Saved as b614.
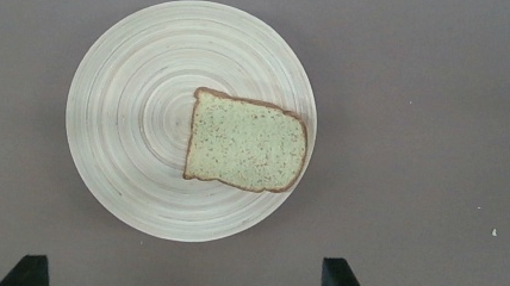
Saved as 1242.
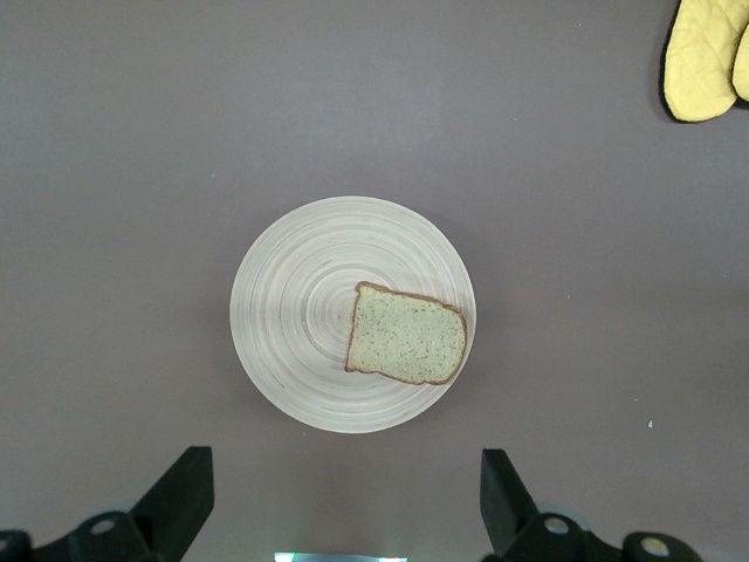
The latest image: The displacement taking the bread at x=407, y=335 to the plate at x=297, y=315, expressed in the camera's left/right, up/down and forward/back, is 13.7 centimetres left, 2.3 centimetres up and 2.2 centimetres forward.
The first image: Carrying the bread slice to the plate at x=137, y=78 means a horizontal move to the left in the frame.
